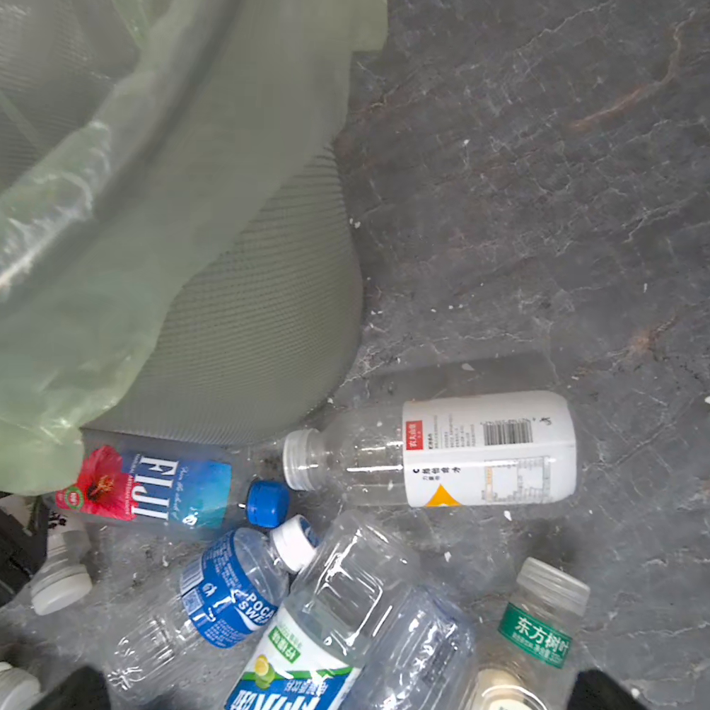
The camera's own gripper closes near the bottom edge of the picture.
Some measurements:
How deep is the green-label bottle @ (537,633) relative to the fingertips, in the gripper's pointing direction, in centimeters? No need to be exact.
Still 14 centimeters.

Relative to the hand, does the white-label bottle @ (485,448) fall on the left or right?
That's right.

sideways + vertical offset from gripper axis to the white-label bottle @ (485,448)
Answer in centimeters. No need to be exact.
In the end effector's frame, pointing the fingers straight at the white-label bottle @ (485,448) calls for a shift of 8 centimeters to the right and 5 centimeters down.

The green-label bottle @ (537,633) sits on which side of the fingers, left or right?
Hmm, right.

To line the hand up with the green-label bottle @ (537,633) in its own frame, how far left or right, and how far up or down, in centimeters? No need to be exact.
Move the gripper 11 centimeters to the right and 15 centimeters down.

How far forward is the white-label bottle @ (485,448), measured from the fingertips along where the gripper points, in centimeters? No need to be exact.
Approx. 18 centimeters.

